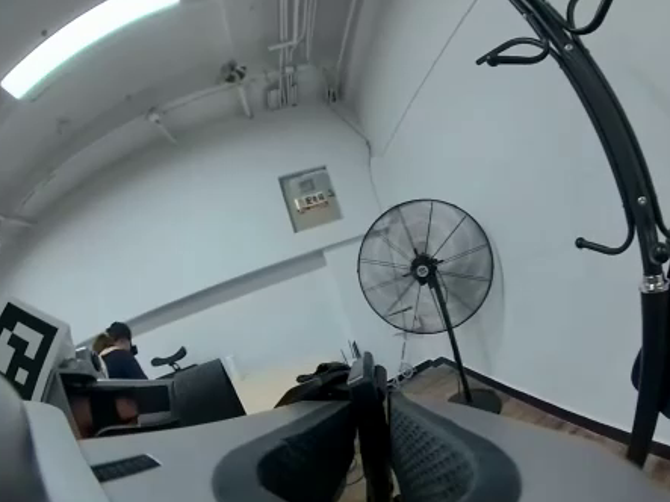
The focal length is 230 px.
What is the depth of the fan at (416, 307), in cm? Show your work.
Real span ≈ 70.6 cm
Endpoints: (375, 310), (481, 304)
Span in pixels = sqrt((481 - 375)^2 + (310 - 304)^2) = 106 px
Depth = focal length * real span / span in pixels = 230 * 70.6 / 106 = 153.2 cm
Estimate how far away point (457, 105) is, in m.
1.126
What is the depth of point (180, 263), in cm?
189.8
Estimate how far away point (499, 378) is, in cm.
156.2
